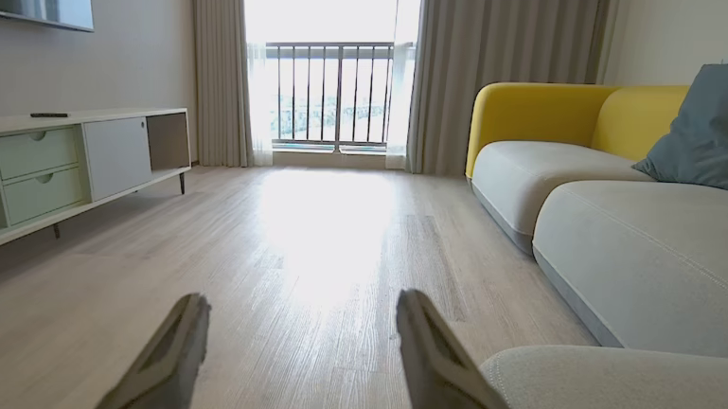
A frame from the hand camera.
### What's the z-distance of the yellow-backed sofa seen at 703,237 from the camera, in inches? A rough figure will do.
Approximately 39 in.

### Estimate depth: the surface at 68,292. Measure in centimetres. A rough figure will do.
Approximately 134 cm.

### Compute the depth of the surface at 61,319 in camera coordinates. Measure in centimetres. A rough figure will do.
Approximately 117 cm.

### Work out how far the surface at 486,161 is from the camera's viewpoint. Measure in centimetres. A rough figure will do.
Approximately 258 cm.

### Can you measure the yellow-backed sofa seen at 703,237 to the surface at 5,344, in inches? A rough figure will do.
Approximately 62 in.

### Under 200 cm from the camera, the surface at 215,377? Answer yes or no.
Yes.

